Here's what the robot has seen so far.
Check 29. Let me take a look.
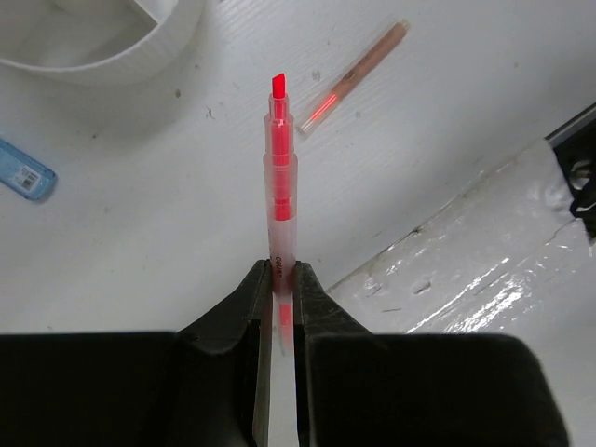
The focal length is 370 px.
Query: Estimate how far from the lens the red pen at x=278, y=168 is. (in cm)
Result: 10.5 centimeters.
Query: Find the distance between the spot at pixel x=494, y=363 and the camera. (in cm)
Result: 3.2 centimeters.
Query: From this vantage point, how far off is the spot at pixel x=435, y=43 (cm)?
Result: 29.7 centimeters.
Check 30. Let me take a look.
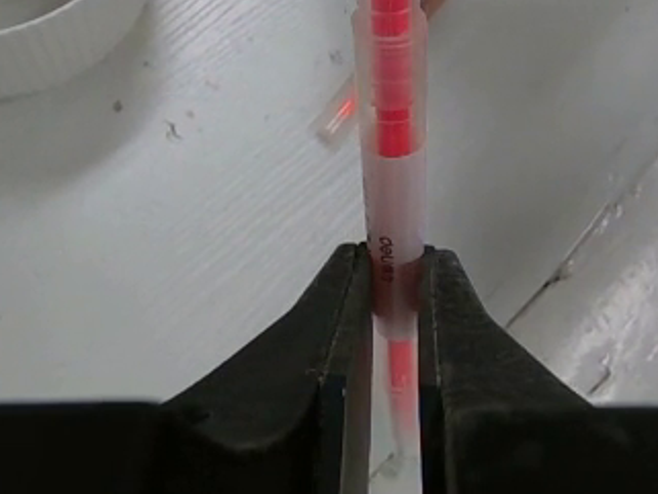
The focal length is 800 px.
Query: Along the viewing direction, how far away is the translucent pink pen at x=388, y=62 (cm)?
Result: 10.6 centimeters.
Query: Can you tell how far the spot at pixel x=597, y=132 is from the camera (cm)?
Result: 42.7 centimeters.
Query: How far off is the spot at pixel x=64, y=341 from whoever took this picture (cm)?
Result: 36.7 centimeters.
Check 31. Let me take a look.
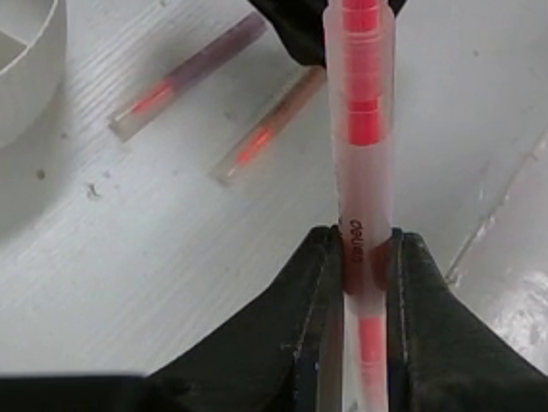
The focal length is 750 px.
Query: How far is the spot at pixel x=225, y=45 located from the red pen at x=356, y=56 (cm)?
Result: 36.8 centimeters.
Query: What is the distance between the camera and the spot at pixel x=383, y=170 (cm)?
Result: 12.4 centimeters.
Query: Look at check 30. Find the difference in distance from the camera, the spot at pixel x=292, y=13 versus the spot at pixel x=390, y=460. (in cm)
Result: 36.1 centimeters.
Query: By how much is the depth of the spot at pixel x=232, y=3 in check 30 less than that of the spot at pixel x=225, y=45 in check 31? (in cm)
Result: 6.4 centimeters.
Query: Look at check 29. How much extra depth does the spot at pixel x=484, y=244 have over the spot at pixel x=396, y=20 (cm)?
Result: 6.0 centimeters.
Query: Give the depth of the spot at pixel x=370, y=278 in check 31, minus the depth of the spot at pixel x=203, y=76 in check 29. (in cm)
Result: -13.6 centimeters.
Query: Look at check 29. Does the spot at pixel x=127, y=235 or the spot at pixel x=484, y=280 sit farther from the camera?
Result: The spot at pixel x=484, y=280.
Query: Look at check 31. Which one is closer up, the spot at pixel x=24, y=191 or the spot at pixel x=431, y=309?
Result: The spot at pixel x=431, y=309.
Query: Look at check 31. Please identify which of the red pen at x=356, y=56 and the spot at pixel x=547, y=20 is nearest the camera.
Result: The red pen at x=356, y=56.
